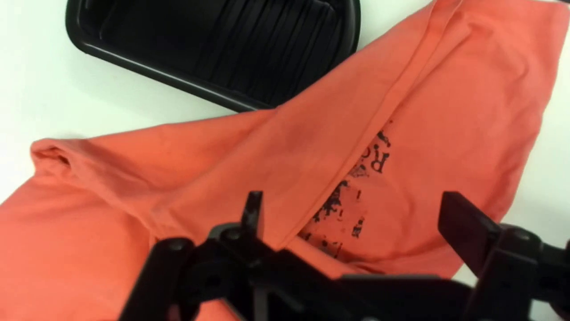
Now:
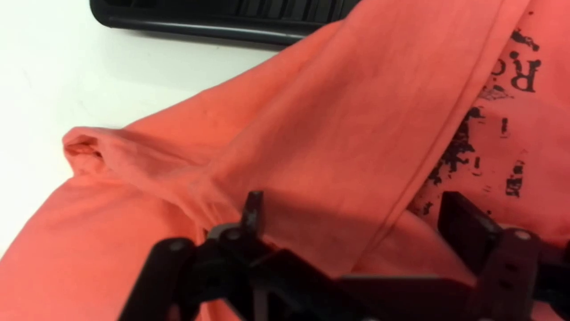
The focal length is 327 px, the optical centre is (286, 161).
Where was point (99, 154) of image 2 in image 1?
[65, 161]
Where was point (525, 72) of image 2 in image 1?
[380, 159]
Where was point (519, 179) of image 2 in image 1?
[360, 227]
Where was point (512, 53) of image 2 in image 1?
[375, 145]
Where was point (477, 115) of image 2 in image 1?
[346, 184]
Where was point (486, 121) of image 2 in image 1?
[349, 189]
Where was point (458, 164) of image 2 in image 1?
[331, 211]
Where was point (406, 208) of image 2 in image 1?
[297, 235]
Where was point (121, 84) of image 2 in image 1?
[88, 98]
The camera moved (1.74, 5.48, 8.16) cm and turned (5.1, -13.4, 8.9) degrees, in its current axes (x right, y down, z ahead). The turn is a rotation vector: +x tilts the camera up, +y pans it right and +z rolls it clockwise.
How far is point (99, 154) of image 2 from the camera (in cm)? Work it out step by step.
Match in image 1: (65, 161)
Lens distortion: small
Without the rotation = (65, 161) rotated by (-5.1, 13.4, -8.9) degrees = (166, 214)
Disparity in x = 166 - 99 = 67 px
Pixels from centre = 166 - 286 = -120 px
Depth = (focal length * move right - pixels from centre * move ahead) / disparity = (327 * 1.74 - (-120) * 8.16) / 67 = (568.98 - (-979.2)) / 67 = 1548.18 / 67 = 23.1 cm
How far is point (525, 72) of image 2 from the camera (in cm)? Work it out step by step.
Match in image 1: (380, 159)
Lens distortion: small
Without the rotation = (380, 159) rotated by (-5.1, 13.4, -8.9) degrees = (471, 167)
Disparity in y = 167 - 72 = 95 px
Pixels from centre = 167 - 161 = 6 px
Depth = (focal length * move down - pixels from centre * move ahead) / disparity = (327 * 5.48 - 6 * 8.16) / 95 = (1791.96 - 48.96) / 95 = 1743 / 95 = 18.3 cm
